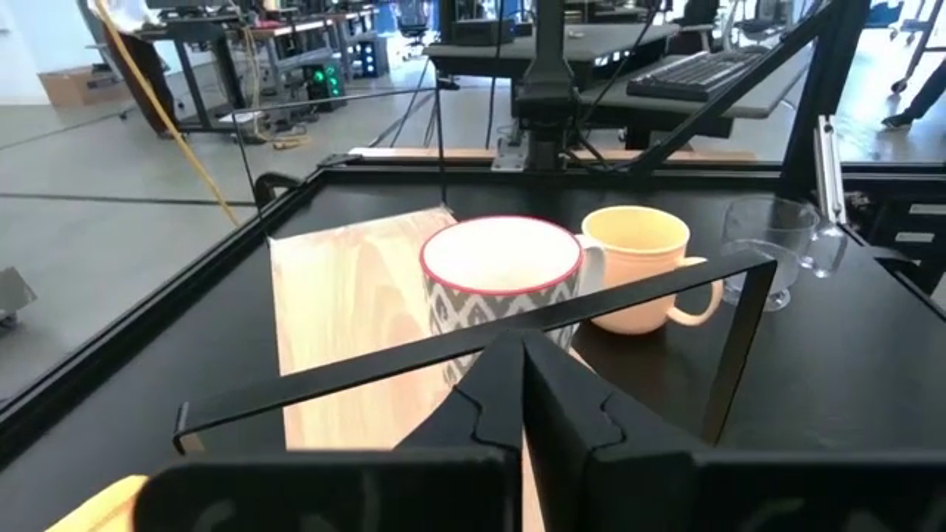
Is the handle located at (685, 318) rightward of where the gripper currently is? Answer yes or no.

yes

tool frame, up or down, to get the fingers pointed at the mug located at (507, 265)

down

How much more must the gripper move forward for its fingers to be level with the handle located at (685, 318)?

about 0.267 meters

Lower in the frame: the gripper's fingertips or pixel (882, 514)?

pixel (882, 514)

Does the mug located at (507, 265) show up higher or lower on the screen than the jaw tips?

higher

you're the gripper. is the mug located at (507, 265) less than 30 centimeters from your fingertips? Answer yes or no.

yes

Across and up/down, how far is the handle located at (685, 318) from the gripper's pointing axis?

right by 0.164 meters; down by 0.119 meters

